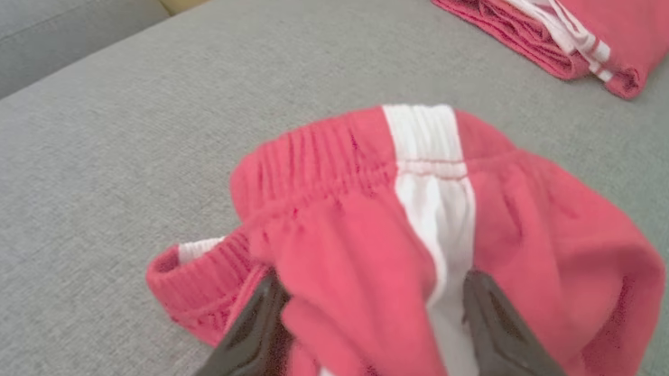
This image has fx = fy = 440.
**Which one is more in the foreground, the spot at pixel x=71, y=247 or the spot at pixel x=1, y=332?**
The spot at pixel x=1, y=332 is in front.

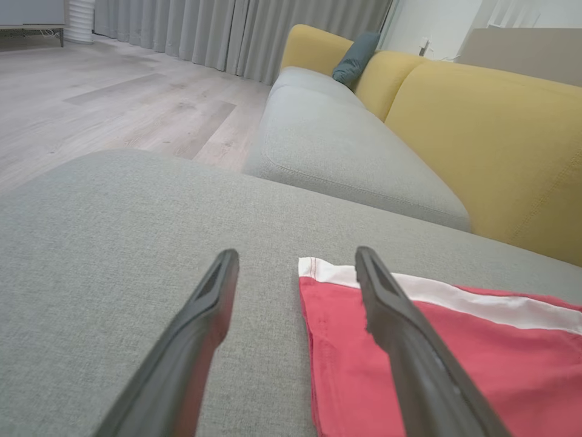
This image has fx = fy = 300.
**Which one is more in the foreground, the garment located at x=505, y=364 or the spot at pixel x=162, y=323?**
The spot at pixel x=162, y=323 is in front.

